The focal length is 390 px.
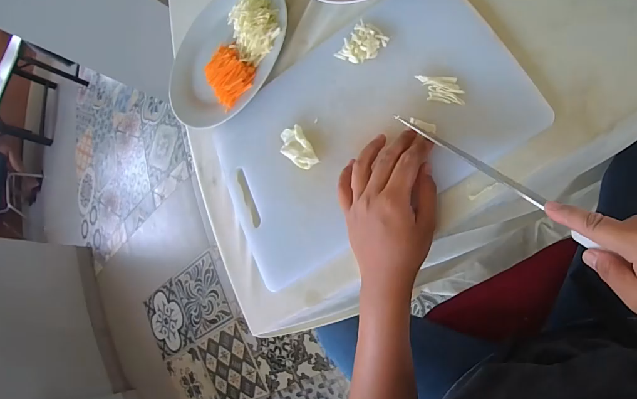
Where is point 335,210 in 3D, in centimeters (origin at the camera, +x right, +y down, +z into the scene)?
(1.8, 1.1, 39.6)

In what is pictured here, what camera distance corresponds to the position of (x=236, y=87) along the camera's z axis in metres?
0.471

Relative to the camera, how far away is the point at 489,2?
34.2 centimetres

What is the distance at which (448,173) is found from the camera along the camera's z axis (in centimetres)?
33.7

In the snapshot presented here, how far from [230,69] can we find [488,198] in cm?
35.5

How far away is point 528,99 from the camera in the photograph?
30.9cm

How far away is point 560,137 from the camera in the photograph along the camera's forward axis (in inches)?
11.69

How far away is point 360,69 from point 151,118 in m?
1.818

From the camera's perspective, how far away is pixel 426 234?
325 millimetres

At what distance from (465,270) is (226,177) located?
0.750 meters

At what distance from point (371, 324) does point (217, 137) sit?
0.309 m

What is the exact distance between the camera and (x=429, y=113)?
0.353 metres

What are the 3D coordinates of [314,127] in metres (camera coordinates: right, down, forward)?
(-0.006, -0.078, 0.418)

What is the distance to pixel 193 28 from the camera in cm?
56.7

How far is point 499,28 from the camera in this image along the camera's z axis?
1.094 feet

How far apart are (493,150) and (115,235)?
84.97 inches

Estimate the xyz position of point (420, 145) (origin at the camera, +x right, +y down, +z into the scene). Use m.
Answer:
(0.090, -0.049, 0.332)

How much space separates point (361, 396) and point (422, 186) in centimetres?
22.2
